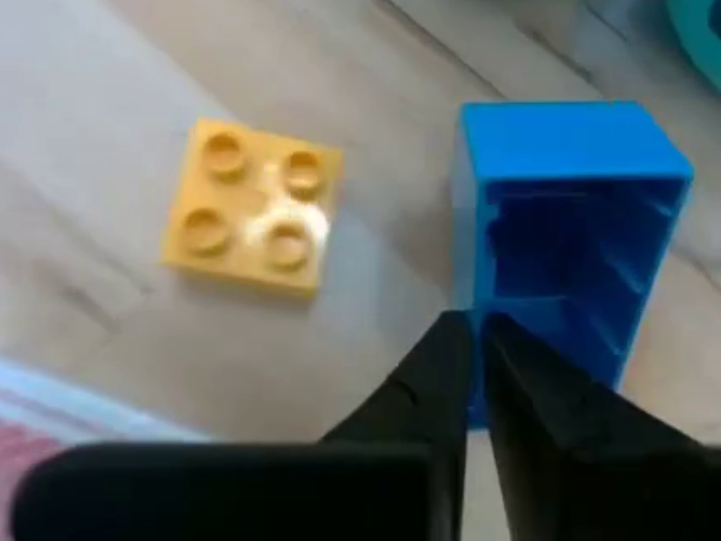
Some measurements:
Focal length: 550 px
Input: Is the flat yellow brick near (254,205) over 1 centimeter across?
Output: Yes
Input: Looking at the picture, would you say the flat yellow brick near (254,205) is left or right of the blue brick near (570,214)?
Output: left
